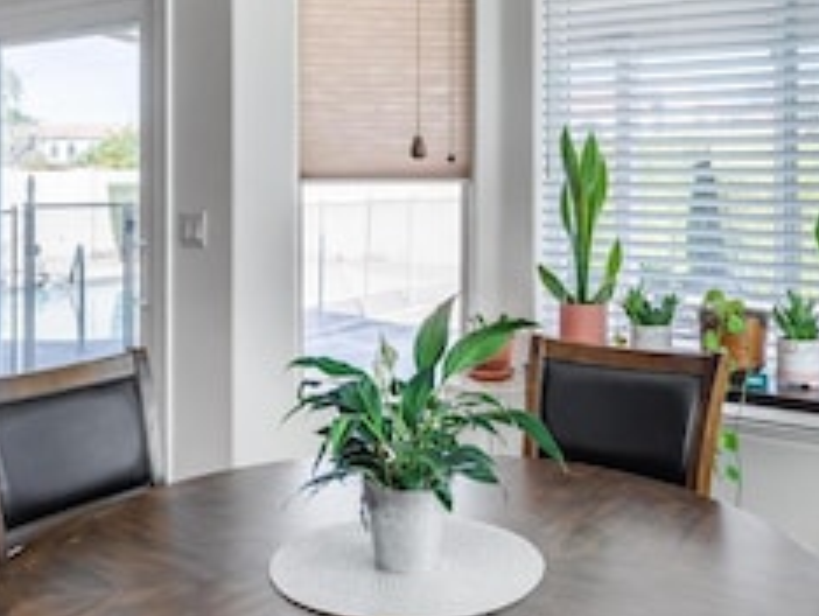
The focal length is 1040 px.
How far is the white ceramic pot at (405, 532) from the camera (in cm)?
141.3
